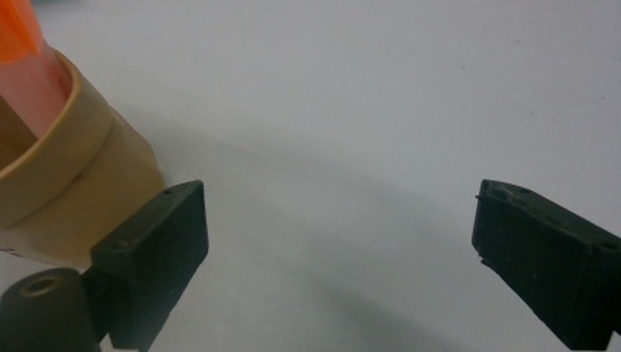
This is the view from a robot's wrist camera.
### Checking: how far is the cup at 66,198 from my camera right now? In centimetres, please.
Somewhere near 10.7 cm.

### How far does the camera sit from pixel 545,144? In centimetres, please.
18.2 cm, roughly.

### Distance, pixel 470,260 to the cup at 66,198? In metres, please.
The distance is about 0.168 m.

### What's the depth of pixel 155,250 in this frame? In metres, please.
0.069 m.

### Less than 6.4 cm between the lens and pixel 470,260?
No

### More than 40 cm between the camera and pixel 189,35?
No

